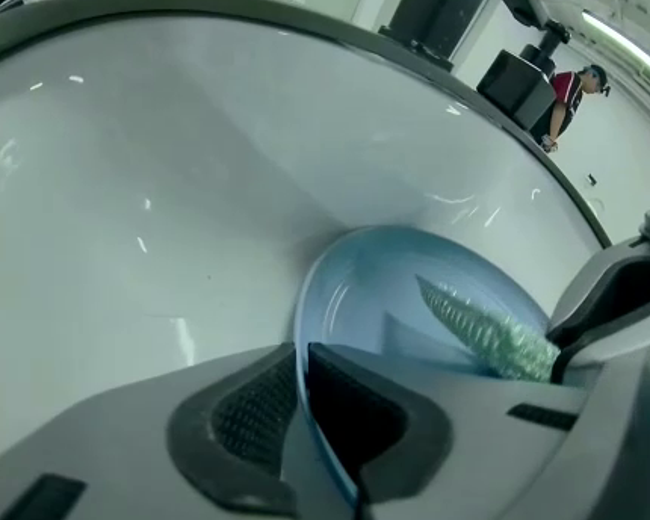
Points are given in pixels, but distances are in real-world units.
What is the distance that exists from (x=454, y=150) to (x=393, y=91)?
8.7 cm

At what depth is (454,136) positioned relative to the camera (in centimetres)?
16.3

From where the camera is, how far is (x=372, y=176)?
15.8 centimetres

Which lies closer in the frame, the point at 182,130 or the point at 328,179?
the point at 182,130

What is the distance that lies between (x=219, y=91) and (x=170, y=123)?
3.2cm

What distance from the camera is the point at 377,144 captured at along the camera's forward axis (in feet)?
0.478

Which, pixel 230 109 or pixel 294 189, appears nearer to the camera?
pixel 230 109

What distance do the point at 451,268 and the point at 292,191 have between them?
0.561 ft

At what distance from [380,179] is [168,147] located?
0.464 feet

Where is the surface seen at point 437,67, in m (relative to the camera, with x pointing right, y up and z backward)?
(0.077, 0.121, -0.112)

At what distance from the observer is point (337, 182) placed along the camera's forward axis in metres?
0.151

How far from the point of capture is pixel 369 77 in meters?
0.107

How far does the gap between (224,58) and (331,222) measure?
0.126 metres

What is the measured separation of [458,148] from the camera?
6.80 inches

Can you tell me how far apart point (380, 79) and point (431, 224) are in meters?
0.153

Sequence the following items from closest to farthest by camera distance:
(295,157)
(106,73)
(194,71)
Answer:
(106,73), (194,71), (295,157)

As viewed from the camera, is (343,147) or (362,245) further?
(362,245)

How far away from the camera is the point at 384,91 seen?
0.116 m

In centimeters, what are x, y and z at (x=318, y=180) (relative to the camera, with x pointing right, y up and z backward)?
(-0.4, 5.2, -14.5)

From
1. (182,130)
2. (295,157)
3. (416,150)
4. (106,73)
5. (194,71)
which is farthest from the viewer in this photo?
(416,150)

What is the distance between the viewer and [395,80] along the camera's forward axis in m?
0.113

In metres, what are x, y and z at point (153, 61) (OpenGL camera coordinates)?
(-0.070, 0.083, -0.058)

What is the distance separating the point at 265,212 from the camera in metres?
0.141
